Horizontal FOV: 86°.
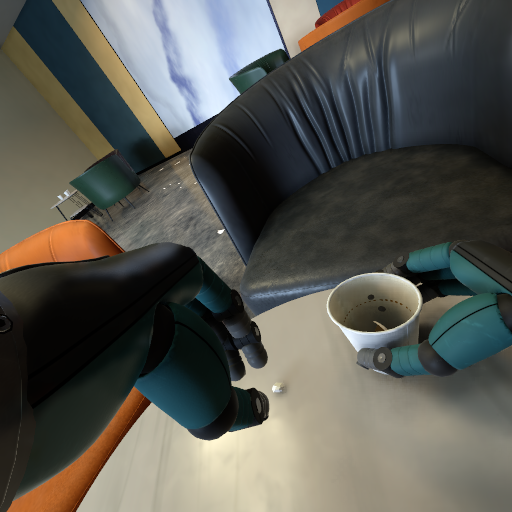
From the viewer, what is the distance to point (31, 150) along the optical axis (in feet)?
18.180

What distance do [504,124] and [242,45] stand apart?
4522mm

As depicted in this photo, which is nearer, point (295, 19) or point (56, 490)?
point (56, 490)

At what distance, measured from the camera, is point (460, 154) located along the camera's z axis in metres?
0.653

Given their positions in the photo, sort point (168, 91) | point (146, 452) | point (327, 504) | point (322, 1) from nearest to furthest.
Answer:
point (327, 504)
point (146, 452)
point (322, 1)
point (168, 91)

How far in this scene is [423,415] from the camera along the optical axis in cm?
21.4

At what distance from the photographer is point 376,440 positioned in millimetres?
217

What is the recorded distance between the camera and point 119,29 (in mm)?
4436

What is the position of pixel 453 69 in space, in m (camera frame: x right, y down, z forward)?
(0.431, -0.407, 0.601)

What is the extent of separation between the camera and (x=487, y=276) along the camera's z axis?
0.159 meters

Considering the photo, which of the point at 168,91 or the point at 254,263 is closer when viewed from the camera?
the point at 254,263

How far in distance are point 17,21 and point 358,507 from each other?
778.0 cm

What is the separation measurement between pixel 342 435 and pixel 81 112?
7.556 meters

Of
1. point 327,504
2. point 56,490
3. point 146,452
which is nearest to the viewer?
point 327,504

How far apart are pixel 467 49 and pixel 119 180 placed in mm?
4055

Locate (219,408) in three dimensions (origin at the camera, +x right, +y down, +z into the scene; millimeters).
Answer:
(-13, 55, 100)

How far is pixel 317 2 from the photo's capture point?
134.36 inches

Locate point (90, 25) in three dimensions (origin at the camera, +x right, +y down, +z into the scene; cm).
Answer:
(-273.2, -380.5, 454.9)

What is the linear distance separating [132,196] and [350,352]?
207.55 inches

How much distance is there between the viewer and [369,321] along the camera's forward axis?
26.7 cm

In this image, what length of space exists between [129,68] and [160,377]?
6.208 metres

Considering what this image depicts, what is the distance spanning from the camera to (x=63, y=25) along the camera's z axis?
15.430ft

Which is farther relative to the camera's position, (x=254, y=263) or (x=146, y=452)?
(x=254, y=263)
